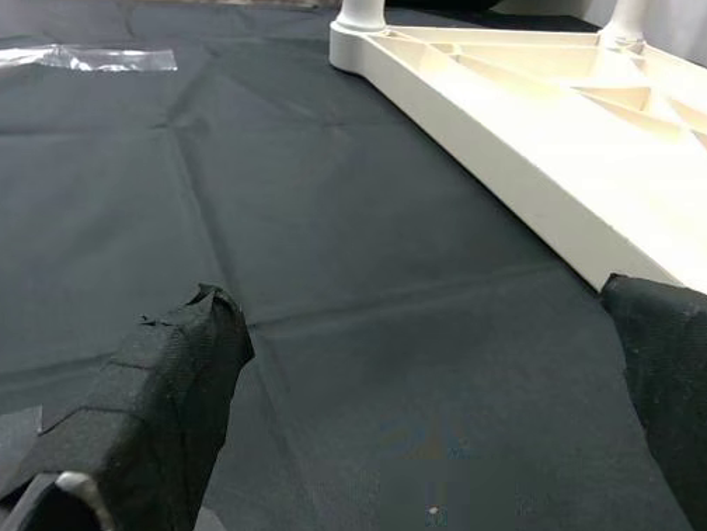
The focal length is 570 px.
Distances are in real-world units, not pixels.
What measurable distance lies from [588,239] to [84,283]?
0.780ft

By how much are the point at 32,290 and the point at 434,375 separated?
0.17 metres

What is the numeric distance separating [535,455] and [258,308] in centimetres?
12.3

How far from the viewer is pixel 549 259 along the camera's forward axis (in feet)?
1.00

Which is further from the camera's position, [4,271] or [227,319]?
[4,271]

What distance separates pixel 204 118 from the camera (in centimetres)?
39.4

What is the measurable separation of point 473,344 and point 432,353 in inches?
0.78

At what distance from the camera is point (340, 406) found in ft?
0.67

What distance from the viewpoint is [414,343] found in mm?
237

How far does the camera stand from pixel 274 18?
2.140 ft

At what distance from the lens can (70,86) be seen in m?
0.41

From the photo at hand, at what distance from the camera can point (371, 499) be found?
17.6 centimetres

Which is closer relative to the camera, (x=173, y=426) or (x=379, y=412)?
(x=173, y=426)

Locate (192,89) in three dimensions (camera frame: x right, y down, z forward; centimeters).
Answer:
(-12.1, -13.3, 43.6)

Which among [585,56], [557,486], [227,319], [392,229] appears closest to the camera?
[227,319]

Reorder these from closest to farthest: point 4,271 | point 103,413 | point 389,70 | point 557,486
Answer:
1. point 103,413
2. point 557,486
3. point 4,271
4. point 389,70

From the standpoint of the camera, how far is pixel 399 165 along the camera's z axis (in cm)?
37.5

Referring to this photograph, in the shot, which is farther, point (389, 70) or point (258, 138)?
point (389, 70)

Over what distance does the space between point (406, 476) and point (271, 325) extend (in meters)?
0.08

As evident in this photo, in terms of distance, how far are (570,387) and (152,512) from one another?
19.3cm

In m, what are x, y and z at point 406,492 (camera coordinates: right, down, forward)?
(0.017, 0.071, 0.180)

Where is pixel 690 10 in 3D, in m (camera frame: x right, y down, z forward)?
(0.447, -0.337, 0.725)

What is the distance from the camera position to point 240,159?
0.35 meters
